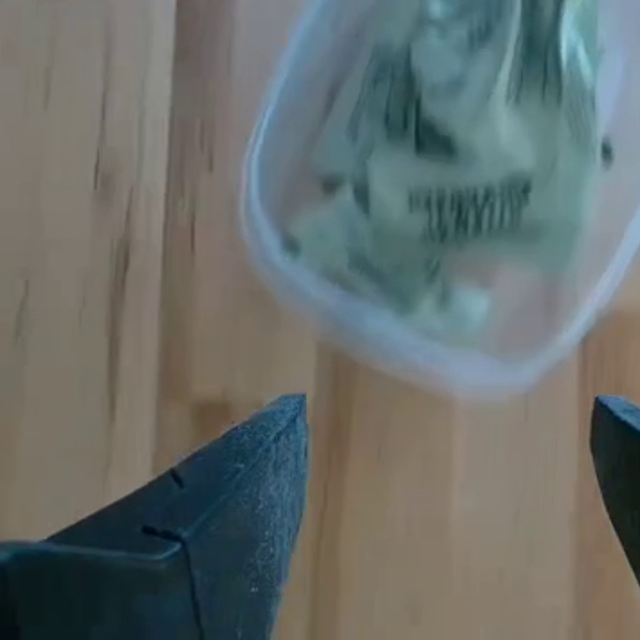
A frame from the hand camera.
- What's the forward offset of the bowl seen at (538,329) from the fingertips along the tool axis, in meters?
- 0.08 m
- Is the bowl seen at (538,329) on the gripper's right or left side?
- right
